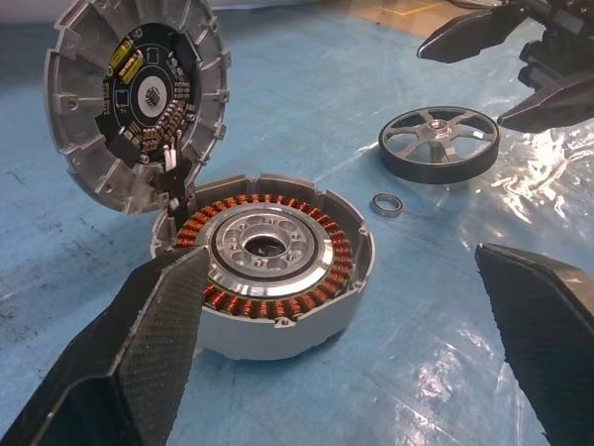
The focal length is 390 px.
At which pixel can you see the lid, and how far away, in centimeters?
(137,92), 14.7 centimeters

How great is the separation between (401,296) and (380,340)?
3.0 cm

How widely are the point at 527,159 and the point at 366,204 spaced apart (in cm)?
17.2

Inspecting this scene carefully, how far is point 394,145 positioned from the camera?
1.006 ft

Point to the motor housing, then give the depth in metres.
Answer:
[265, 281], 0.156 metres

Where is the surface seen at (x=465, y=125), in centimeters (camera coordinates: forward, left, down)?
(29.1, -12.6, -7.3)

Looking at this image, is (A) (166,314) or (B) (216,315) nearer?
(A) (166,314)

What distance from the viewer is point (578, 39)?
214 mm

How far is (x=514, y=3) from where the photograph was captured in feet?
0.79

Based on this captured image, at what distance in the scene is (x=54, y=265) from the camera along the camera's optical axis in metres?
0.19

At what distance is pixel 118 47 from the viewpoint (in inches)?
5.19

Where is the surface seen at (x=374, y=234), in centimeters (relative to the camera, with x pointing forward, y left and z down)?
(23.0, -4.5, 0.7)

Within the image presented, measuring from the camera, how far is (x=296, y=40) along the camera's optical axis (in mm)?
554

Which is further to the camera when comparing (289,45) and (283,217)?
(289,45)

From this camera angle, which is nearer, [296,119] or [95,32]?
[95,32]

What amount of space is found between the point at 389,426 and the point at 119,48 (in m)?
0.17

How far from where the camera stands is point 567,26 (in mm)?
218

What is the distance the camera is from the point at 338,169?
0.925 ft

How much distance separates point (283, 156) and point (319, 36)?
381 millimetres
